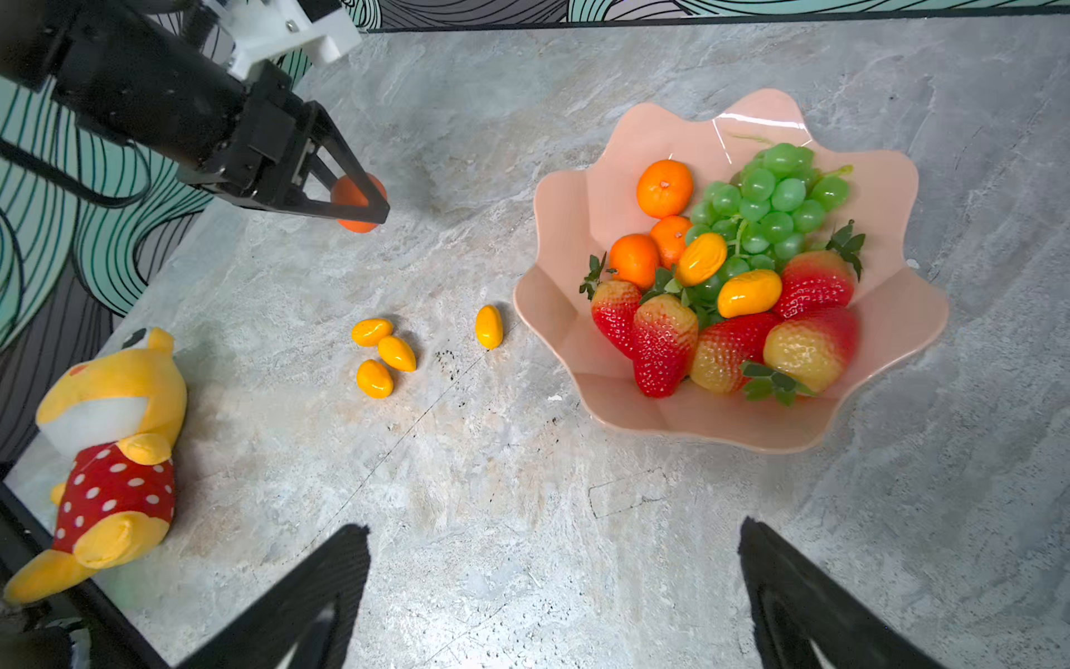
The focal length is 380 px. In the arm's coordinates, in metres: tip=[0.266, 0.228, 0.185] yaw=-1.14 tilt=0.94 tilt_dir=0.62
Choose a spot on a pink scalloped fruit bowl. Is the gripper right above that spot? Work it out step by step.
Pink scalloped fruit bowl: pixel (886, 324)
Where the gripper would land: (613, 529)
Error right in the picture ≈ 0.163 m
Error up in the picture ≈ 0.097 m
Picture right, in the arm's axes = (cos(yaw), sin(yaw)) = (cos(-1.14), sin(-1.14)) = (0.418, -0.909)
Picture up, in the arm's axes = (-sin(yaw), cos(yaw)) = (0.909, 0.418)
Move = error right × picture right + error up × picture up = 0.163 × (0.418, -0.909) + 0.097 × (0.909, 0.418) = (0.156, -0.108) m
Target = tip + move = (0.266, 0.228) + (0.156, -0.108) = (0.422, 0.120) m
Length of the move = √(0.156² + (-0.108)²) = 0.190 m
Lined up (within 0.02 m)? 0.190 ≥ 0.02, so no
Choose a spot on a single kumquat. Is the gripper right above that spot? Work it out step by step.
Single kumquat: pixel (488, 326)
Where the gripper would land: (613, 529)
Error right in the picture ≈ -0.089 m
Error up in the picture ≈ 0.141 m
Picture right, in the arm's axes = (cos(yaw), sin(yaw)) = (cos(-1.14), sin(-1.14)) = (0.418, -0.909)
Picture up, in the arm's axes = (-sin(yaw), cos(yaw)) = (0.909, 0.418)
Move = error right × picture right + error up × picture up = -0.089 × (0.418, -0.909) + 0.141 × (0.909, 0.418) = (0.091, 0.140) m
Target = tip + move = (0.266, 0.228) + (0.091, 0.140) = (0.357, 0.368) m
Length of the move = √(0.091² + 0.140²) = 0.167 m
Lined up (within 0.02 m)? 0.167 ≥ 0.02, so no
